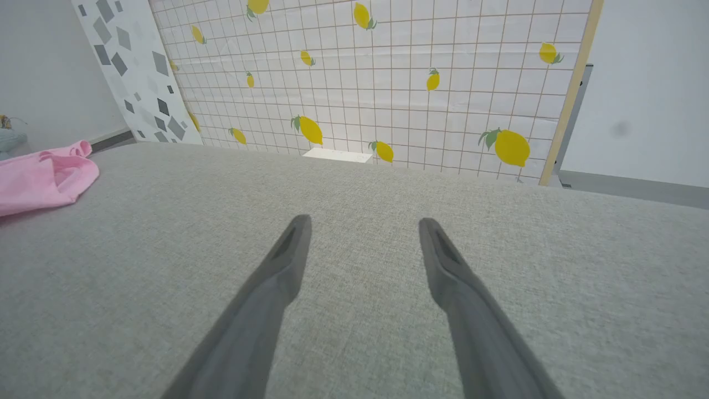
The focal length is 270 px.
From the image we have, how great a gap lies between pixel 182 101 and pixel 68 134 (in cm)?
100.0

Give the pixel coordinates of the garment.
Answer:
(39, 174)

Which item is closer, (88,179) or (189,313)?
(189,313)

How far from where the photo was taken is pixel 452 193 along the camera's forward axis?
232 mm

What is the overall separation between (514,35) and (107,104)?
213.3 centimetres

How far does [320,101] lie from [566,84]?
1.996 feet

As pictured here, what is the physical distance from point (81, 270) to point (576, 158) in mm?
1020

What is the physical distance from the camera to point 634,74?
62.0 centimetres

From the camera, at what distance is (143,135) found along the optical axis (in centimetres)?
136.3

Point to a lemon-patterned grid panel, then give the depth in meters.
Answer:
(388, 83), 0.716 meters

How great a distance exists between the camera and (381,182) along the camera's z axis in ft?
0.842

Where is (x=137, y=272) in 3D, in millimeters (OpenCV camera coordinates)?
(-140, 48, 172)

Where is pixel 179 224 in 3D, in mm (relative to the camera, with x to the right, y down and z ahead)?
(-139, 21, 215)

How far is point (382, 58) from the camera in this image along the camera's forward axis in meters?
0.689

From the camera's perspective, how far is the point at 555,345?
115 millimetres

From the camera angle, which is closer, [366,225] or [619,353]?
[619,353]

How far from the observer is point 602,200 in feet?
0.686

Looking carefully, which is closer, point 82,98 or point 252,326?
point 252,326

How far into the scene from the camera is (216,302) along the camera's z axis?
147 millimetres

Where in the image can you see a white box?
(337, 155)
